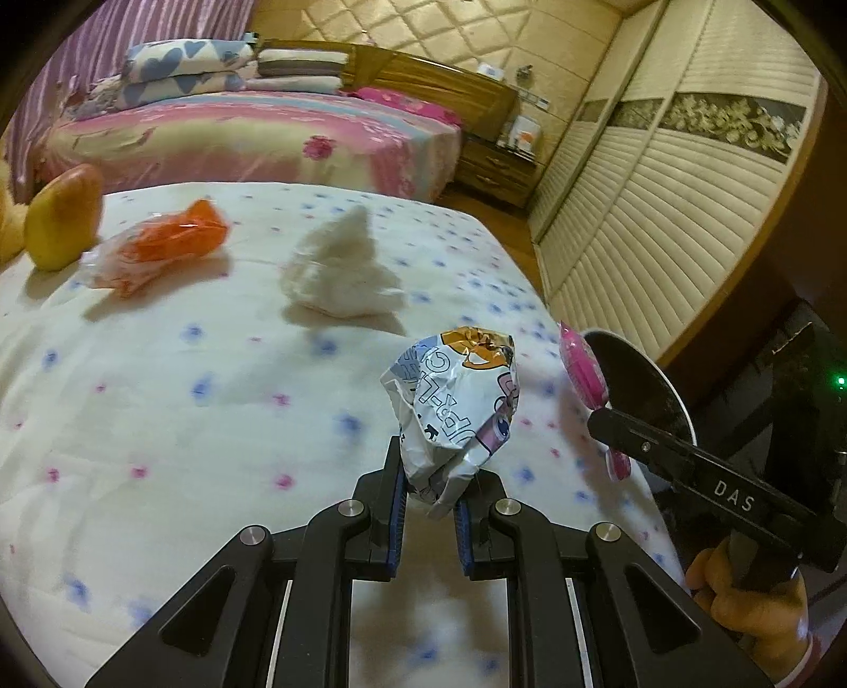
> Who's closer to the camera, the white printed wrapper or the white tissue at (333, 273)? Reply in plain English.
Of the white printed wrapper and the white tissue at (333, 273), the shallower in depth is the white printed wrapper.
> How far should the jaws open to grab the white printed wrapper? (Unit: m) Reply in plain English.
From the image, the width of the white printed wrapper is estimated at 0.036 m.
